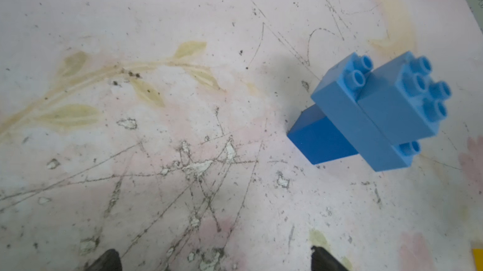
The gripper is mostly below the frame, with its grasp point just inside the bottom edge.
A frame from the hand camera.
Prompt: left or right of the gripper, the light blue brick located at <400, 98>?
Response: right

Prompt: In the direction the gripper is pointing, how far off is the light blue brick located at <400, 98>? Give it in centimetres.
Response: 3.5cm

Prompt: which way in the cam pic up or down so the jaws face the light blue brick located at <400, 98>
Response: up

